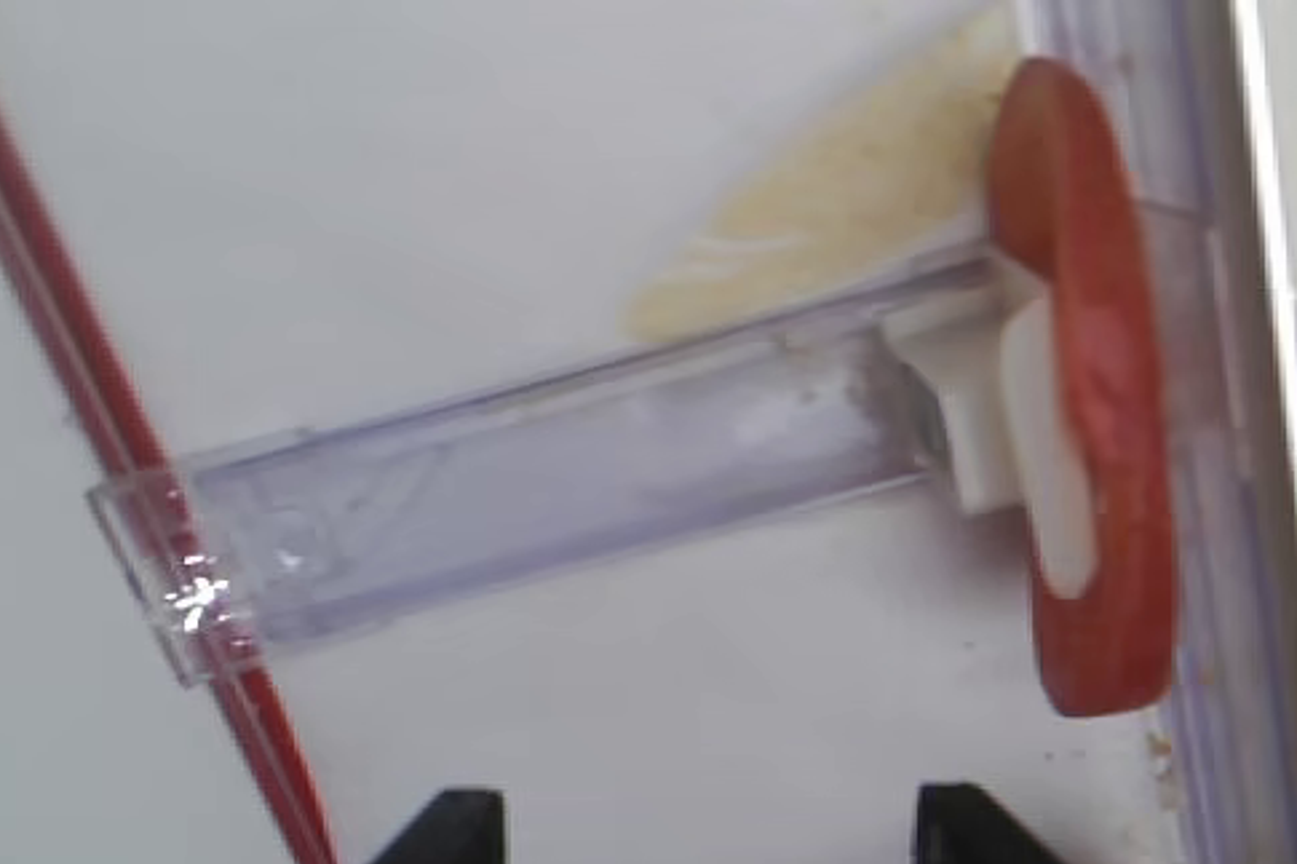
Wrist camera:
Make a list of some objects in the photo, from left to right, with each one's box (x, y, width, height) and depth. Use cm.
clear plastic holder: [91, 251, 920, 434], 23.0 cm
red plastic handle: [987, 59, 190, 658], 16.7 cm

